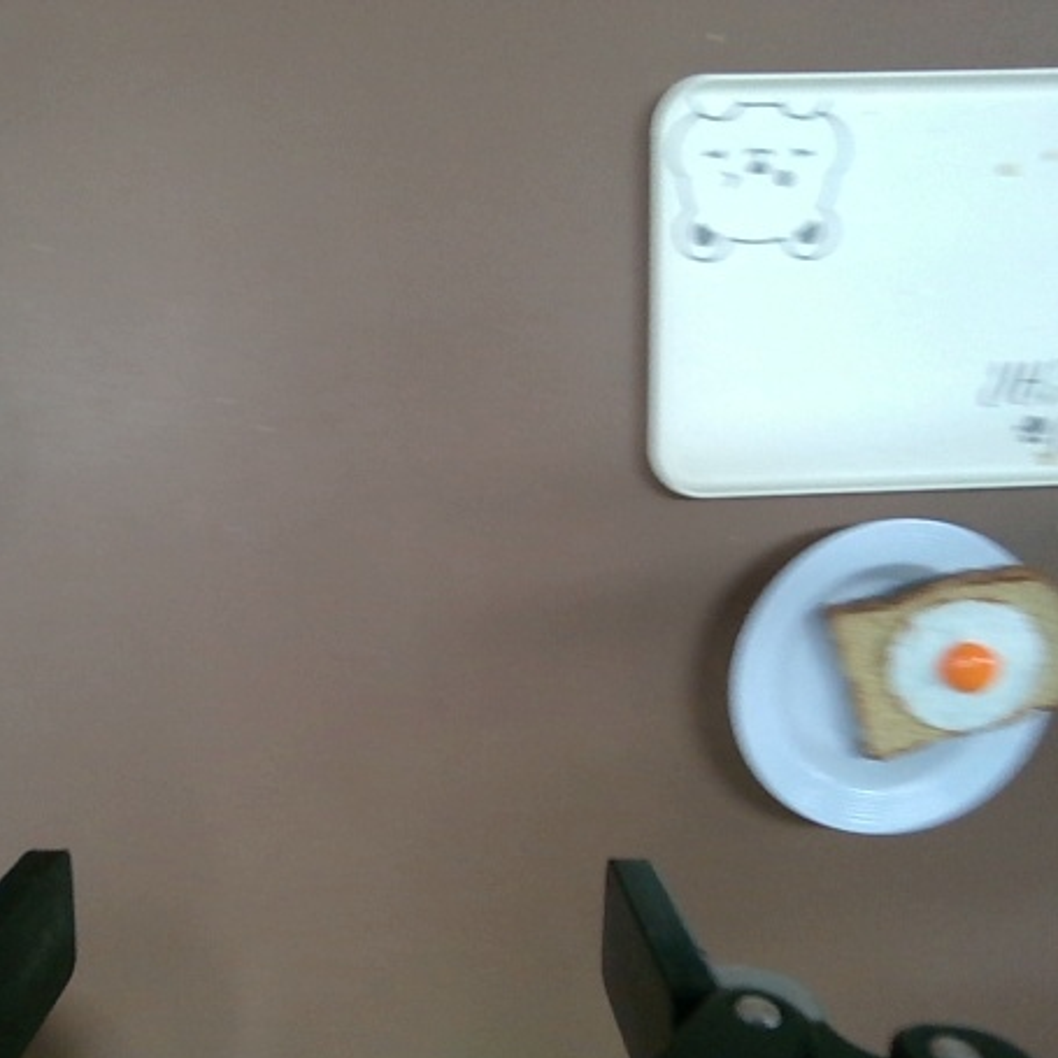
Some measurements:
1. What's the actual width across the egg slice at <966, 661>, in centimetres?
10.2 cm
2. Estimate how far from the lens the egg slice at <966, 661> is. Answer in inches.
22.8 in
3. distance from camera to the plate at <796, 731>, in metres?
0.624 m
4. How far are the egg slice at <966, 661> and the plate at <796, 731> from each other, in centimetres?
11.4 cm
